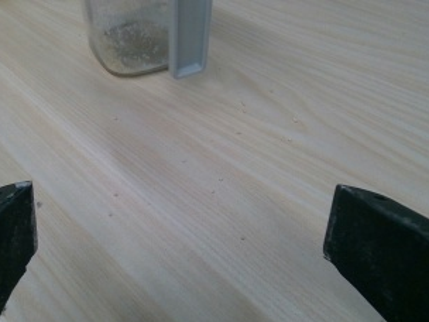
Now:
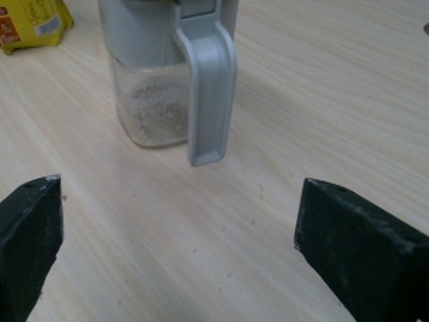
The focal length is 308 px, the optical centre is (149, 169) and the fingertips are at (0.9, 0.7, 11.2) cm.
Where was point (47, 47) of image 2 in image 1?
out of view
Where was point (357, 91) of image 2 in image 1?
[326, 19]
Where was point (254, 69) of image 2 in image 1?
[225, 6]
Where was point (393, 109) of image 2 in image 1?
[360, 32]
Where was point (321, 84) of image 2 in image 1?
[290, 14]
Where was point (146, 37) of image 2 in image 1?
out of view
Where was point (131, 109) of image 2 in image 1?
[106, 39]
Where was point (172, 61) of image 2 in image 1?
out of view
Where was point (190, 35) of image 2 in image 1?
out of view
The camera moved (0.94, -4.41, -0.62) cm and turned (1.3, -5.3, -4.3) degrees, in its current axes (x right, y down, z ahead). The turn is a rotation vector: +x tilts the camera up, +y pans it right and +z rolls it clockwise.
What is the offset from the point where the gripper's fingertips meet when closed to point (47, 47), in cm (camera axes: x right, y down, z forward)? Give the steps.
Same point in image 1: out of view, so can't triangulate
Depth by eye: about 31.0 cm
Right of the camera = (x - centre x) * depth / focal length = (47 - 149) * 31.0 / 308 = -10.3 cm
Down from the camera = (y - centre y) * depth / focal length = (47 - 169) * 31.0 / 308 = -12.3 cm
Offset = (right, down, depth) - fingertips = (-10.3, -12.3, 31.0) - (0.9, 0.7, 11.2) = (-11.2, -13.0, 19.8) cm
Between the fingers? no
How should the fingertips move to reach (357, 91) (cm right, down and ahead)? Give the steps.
Same point in image 1: (326, 19)
Lens distortion: small
With the camera's turn undone = (326, 19) rotated by (-1.3, 5.3, 4.3) degrees = (375, 34)
Disparity in y = 34 - 91 = -57 px
Pixels from centre = 34 - 169 = -135 px
Depth = (focal length * move down - pixels from centre * move ahead) / disparity = (308 * (-4.41) - (-135) * (-0.62)) / (-57) = (-1358.28 - 83.7) / (-57) = -1441.98 / (-57) = 25.3 cm
Right of the camera: about 17.3 cm
Down from the camera: about -6.5 cm
Offset = (right, down, depth) - fingertips = (17.3, -6.5, 25.3) - (0.9, 0.7, 11.2) = (16.4, -7.2, 14.1) cm
Between the fingers? no
